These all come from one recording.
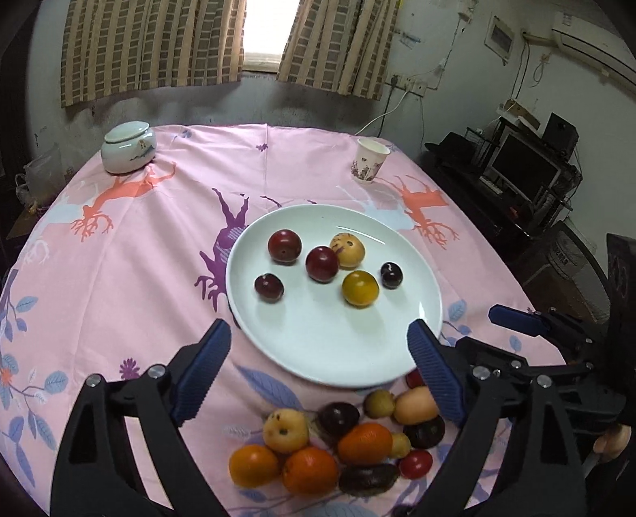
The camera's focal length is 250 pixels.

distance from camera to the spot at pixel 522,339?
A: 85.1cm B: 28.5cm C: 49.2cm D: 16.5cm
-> B
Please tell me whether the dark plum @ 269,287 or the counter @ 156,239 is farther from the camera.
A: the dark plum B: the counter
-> B
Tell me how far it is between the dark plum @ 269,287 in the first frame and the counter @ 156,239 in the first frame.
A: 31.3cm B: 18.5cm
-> B
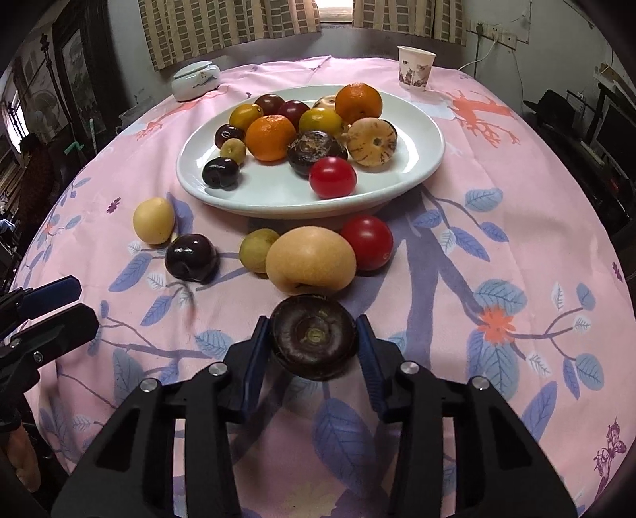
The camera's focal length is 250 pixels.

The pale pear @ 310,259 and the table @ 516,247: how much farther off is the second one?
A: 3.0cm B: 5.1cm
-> A
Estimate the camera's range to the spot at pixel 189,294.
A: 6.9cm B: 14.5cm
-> B
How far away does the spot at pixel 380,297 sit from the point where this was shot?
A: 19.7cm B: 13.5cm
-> B
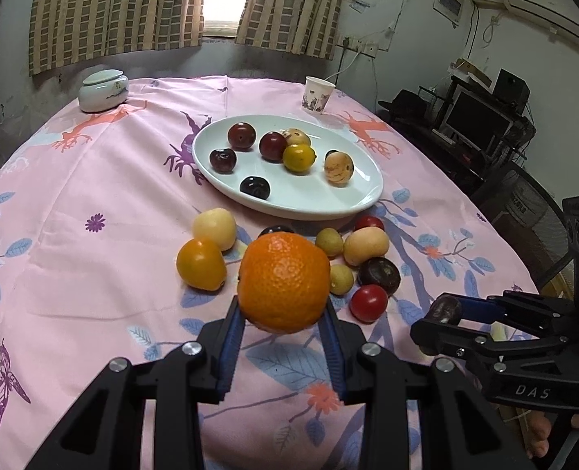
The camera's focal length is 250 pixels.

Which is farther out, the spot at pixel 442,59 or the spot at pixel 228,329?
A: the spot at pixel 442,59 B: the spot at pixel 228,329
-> A
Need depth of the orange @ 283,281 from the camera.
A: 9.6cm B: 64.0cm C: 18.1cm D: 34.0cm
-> A
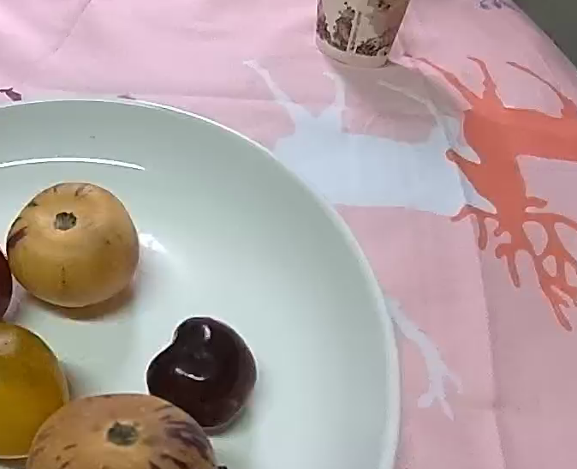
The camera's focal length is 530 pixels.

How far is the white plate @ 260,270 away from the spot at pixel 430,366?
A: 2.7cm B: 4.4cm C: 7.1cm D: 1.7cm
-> C
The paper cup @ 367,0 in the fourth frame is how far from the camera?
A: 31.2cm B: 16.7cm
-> A
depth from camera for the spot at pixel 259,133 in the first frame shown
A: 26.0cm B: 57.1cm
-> B
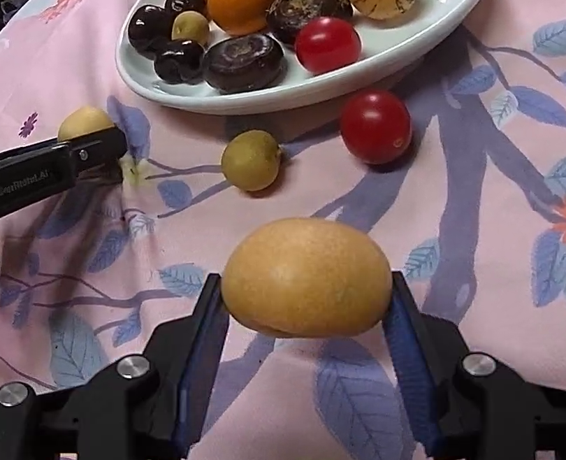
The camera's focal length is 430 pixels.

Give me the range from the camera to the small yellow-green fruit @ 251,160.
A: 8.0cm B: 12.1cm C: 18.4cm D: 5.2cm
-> C
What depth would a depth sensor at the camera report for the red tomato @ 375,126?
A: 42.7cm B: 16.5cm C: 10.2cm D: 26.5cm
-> B
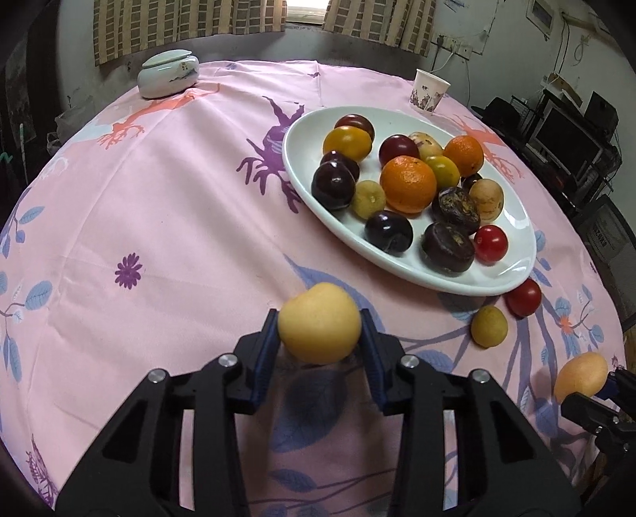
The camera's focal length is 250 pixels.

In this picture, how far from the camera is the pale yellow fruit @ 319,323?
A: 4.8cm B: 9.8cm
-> B
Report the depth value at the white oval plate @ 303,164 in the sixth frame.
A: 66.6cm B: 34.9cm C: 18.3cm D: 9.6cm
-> C
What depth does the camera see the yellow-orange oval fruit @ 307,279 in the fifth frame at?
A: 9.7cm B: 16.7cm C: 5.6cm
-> A
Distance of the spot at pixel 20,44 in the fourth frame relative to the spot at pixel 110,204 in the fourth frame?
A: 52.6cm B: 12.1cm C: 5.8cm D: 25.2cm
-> D
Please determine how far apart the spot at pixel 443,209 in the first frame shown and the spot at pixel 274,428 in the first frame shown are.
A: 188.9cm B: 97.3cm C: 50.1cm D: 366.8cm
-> C
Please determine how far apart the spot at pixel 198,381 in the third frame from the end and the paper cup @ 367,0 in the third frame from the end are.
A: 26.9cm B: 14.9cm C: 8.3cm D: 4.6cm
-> A
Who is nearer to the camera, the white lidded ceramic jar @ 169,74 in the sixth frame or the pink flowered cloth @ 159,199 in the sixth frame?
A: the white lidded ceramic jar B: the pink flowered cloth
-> B
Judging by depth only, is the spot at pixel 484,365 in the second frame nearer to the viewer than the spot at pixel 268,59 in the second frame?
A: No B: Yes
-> B
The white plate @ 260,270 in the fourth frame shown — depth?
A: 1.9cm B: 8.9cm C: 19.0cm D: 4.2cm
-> C
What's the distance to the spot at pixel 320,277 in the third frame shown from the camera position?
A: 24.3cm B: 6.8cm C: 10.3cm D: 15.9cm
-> C
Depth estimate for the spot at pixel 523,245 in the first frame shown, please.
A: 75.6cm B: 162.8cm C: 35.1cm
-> A
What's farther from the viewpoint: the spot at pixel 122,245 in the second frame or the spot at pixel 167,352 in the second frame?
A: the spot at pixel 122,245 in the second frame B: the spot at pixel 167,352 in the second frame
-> A
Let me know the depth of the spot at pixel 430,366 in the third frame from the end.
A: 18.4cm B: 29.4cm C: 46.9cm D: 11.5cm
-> A
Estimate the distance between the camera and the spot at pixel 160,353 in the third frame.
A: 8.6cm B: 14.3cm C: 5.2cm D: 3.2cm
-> B
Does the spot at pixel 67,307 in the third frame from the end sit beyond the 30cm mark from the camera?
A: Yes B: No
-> B
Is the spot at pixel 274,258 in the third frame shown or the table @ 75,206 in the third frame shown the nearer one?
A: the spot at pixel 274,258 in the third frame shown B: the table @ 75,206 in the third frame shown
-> A
